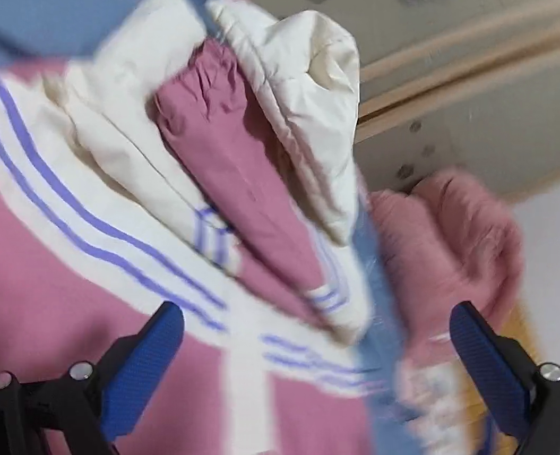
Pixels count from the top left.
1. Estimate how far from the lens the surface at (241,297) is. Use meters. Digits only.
0.267
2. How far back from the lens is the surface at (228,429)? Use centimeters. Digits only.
18.3
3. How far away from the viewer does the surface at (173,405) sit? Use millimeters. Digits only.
155
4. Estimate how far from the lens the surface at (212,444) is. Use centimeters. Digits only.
16.1
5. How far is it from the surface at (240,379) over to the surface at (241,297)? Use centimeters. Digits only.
7.0
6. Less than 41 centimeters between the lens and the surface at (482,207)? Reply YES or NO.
NO
